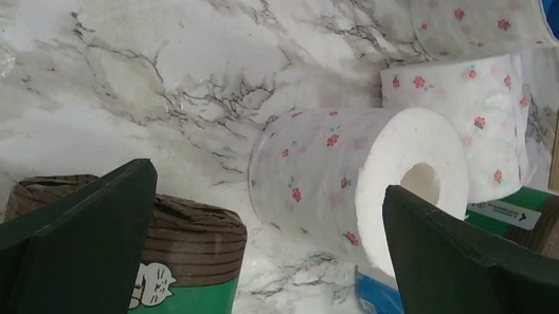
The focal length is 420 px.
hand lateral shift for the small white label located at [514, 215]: Right by 9.1in.
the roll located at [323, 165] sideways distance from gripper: Right by 1.3in.
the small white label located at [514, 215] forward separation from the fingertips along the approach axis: 4.7in.
